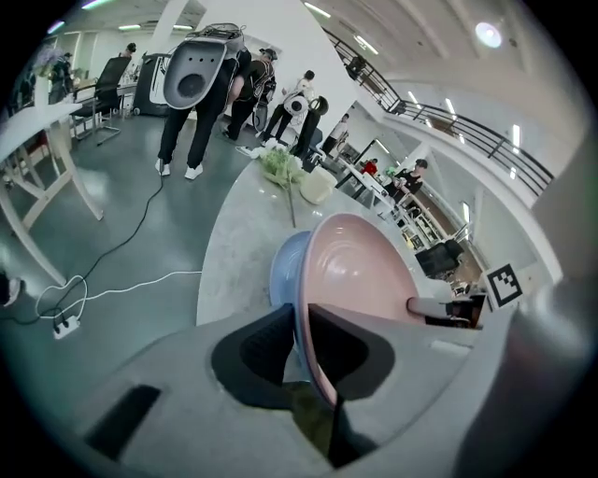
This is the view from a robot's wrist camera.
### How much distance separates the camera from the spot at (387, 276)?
20.1cm

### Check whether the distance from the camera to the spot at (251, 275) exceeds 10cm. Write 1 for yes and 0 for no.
1

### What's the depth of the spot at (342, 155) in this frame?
568.3cm

